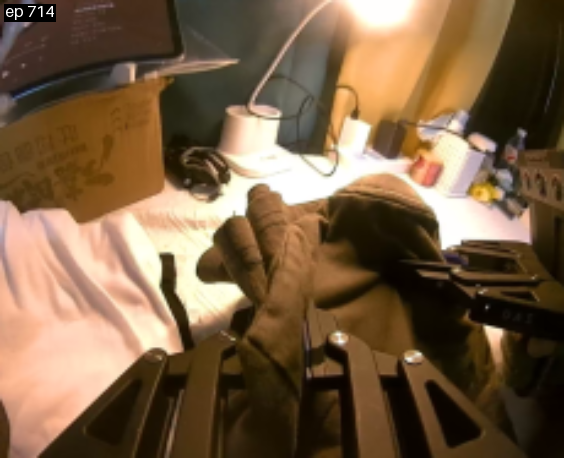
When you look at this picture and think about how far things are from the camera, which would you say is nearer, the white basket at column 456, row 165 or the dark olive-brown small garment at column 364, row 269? the dark olive-brown small garment
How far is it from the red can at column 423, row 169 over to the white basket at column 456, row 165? 7.3 centimetres
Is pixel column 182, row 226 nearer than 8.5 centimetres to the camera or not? no
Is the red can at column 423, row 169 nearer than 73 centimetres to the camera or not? yes
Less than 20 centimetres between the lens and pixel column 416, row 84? no
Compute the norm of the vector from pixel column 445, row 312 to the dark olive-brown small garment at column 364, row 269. 6.4 centimetres
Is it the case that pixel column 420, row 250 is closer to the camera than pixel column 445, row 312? no
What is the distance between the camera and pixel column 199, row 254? 19.7 centimetres
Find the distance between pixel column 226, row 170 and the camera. 25.1 centimetres
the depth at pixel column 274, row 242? 11.4 centimetres
